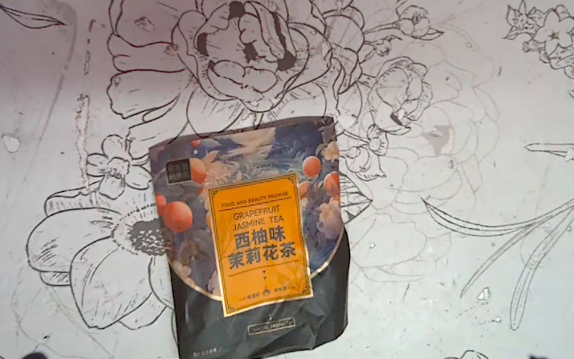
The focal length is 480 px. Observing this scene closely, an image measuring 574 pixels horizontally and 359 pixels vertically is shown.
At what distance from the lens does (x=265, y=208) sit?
0.20 meters

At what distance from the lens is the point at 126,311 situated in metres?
0.21

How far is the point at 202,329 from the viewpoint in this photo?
0.21m

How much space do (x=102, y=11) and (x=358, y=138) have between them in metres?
0.12

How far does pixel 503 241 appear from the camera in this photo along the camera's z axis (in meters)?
0.23

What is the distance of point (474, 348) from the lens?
0.24 m

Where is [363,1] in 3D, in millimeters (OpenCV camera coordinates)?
(33, -72, 199)

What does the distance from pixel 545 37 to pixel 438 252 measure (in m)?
0.11

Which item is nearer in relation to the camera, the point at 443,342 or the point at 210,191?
the point at 210,191

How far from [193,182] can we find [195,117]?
2.5 cm

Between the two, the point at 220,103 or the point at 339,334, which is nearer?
the point at 220,103

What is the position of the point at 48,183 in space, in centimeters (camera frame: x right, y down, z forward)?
(-9.3, 0.0, 19.3)

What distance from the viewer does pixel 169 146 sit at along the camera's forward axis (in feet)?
0.64

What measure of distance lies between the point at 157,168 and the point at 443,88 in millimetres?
128

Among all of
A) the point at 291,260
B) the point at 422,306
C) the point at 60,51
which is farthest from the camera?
the point at 422,306

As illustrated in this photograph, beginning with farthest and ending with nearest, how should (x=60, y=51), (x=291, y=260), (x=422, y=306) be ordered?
(x=422, y=306) > (x=291, y=260) > (x=60, y=51)

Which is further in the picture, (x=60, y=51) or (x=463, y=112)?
(x=463, y=112)

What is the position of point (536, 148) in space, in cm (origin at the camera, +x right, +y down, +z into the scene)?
(11.8, -1.4, 22.7)

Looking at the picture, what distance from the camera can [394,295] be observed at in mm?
229

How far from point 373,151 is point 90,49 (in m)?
0.12

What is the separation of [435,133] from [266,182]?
8.0 cm

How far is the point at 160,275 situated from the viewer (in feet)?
0.68

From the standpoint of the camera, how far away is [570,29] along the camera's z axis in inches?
8.60
